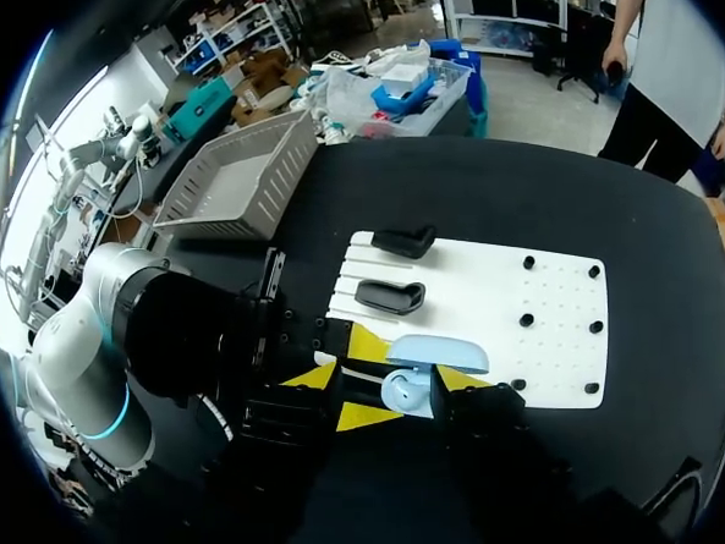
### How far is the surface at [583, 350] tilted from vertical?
89 degrees

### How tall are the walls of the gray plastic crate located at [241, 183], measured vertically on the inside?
79 millimetres

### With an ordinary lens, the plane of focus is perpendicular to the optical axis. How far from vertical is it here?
59 degrees

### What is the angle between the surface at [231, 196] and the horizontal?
1 degree

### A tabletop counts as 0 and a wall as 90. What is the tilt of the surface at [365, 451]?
0 degrees

